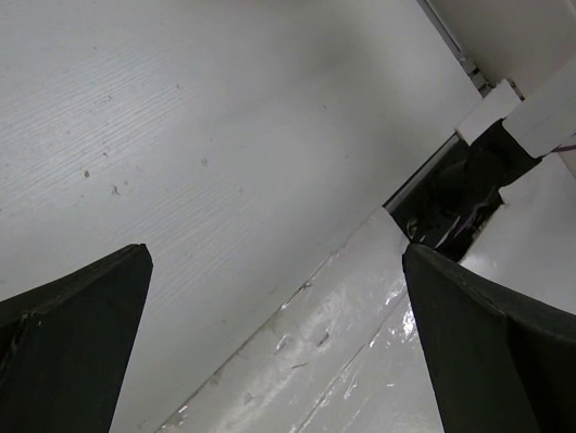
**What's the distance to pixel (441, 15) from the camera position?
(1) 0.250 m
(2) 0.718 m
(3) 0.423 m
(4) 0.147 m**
(2) 0.718 m

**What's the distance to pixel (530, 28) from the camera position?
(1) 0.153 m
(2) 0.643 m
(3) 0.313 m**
(2) 0.643 m

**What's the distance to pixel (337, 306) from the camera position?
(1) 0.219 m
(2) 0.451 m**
(2) 0.451 m

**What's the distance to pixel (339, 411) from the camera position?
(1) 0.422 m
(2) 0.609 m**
(1) 0.422 m

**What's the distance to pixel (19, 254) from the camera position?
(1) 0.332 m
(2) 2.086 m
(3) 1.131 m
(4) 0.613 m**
(1) 0.332 m

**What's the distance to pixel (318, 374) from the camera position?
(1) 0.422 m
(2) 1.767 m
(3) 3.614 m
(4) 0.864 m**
(1) 0.422 m

